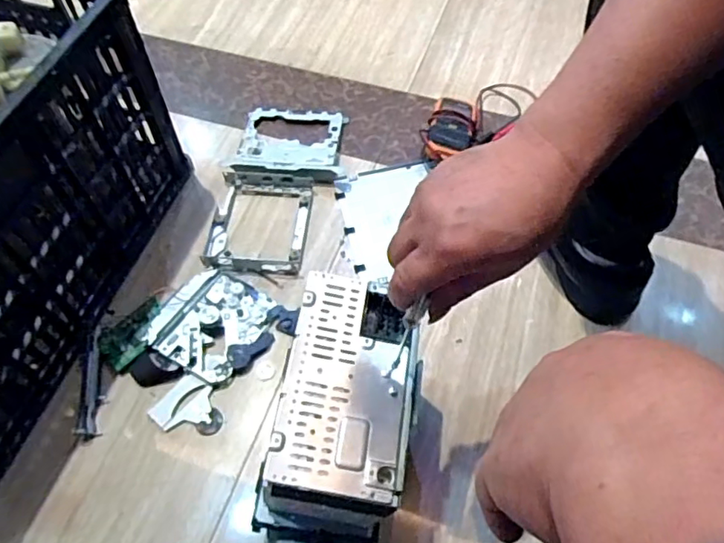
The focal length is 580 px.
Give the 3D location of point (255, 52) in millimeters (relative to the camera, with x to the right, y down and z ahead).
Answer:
(-181, -371, 975)

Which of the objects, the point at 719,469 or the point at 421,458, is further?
the point at 421,458

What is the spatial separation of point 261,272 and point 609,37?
0.520 m

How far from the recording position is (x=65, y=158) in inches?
23.54

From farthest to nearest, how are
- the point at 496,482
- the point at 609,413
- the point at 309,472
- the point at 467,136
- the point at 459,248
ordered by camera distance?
1. the point at 467,136
2. the point at 309,472
3. the point at 459,248
4. the point at 496,482
5. the point at 609,413

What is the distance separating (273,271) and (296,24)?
507 mm

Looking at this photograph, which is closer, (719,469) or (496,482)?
(719,469)

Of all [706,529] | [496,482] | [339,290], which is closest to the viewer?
[706,529]

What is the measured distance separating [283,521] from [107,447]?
228 mm

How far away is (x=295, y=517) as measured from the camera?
55.4 cm

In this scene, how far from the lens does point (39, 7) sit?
2.177 ft

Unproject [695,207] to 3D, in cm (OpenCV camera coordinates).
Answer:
(45.4, -8.6, 78.4)

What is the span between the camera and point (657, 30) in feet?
0.961

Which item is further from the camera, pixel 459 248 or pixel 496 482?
pixel 459 248

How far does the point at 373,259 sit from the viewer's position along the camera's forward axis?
0.742m

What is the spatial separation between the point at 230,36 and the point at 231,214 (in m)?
0.392

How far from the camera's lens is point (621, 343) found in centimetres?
20.2

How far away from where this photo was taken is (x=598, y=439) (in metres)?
0.148

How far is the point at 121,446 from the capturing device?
2.084 ft

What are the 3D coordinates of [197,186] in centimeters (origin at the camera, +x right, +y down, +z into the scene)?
(-23.4, -12.1, 81.8)

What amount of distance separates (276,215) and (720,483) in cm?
70.4

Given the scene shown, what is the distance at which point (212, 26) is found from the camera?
1.013 meters

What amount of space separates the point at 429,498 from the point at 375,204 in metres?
0.386
